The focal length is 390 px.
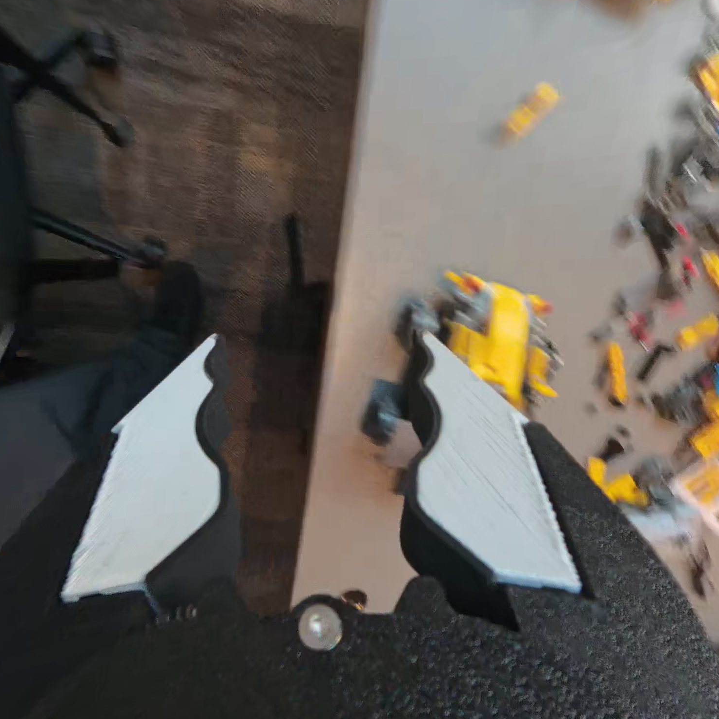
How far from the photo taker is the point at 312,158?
88.9 centimetres

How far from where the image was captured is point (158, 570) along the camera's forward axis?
0.057 metres

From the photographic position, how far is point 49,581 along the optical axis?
0.178ft

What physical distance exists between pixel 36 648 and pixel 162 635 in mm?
18

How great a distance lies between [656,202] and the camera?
343 mm

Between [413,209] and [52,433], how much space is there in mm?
420

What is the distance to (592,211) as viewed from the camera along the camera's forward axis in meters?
0.334

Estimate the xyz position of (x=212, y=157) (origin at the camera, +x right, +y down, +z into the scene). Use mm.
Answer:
(-325, -431, 837)

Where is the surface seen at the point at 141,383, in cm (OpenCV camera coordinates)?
(-37.2, 4.3, 62.8)

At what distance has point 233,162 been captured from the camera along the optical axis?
2.790 feet

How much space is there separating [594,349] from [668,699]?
368 mm

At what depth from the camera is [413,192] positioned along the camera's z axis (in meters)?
0.295

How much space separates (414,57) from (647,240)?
0.238 metres

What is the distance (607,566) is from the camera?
66 millimetres

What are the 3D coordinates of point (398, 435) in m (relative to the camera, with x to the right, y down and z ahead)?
(0.029, 0.063, 0.323)

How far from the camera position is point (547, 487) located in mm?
80

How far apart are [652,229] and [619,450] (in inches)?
8.02

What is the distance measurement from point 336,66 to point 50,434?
2.877ft
